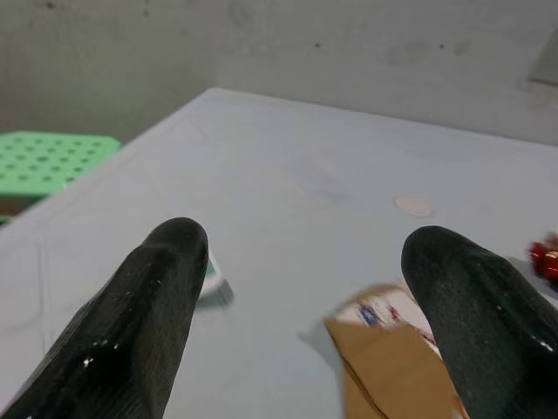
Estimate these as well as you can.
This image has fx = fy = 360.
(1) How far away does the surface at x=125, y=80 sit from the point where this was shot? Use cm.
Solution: roughly 84.9 cm
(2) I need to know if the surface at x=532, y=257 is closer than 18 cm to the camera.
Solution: no
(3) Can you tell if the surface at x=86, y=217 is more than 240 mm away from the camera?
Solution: yes
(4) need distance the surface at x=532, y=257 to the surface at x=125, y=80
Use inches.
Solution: roughly 34.4 in
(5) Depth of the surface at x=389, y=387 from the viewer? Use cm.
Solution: roughly 21.3 cm
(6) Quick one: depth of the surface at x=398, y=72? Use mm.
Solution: roughly 838 mm
